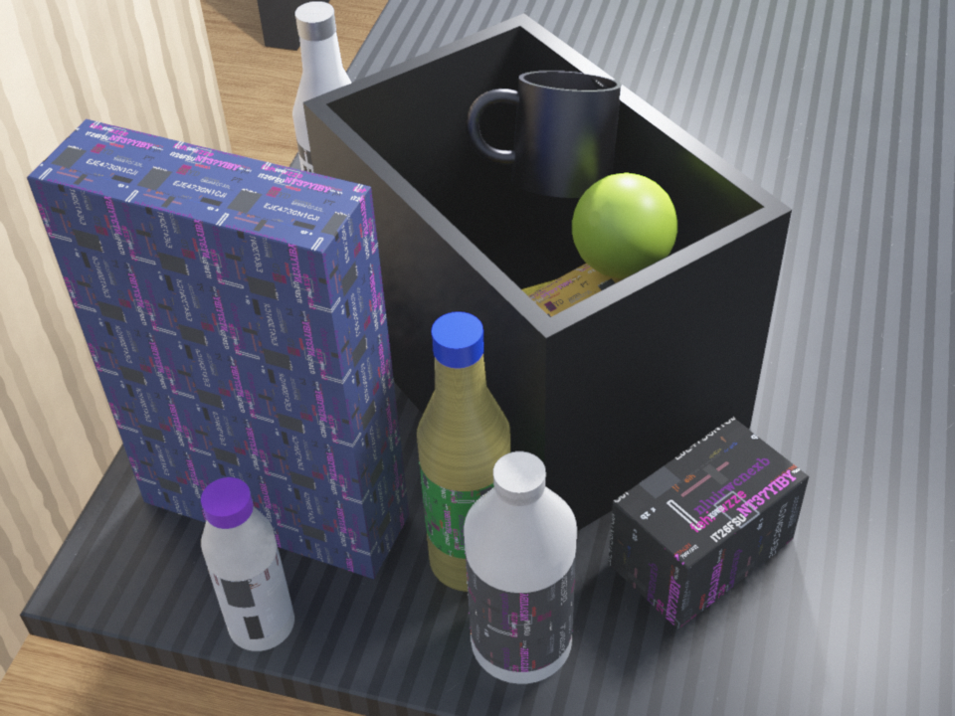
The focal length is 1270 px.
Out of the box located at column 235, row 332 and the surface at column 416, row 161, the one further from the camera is the surface at column 416, row 161.
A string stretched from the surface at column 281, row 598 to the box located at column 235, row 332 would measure 19.4 centimetres.
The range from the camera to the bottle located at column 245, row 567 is 79.8 centimetres.
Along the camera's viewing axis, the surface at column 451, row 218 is 108.3 centimetres out.
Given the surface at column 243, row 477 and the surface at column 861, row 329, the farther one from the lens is the surface at column 861, row 329.
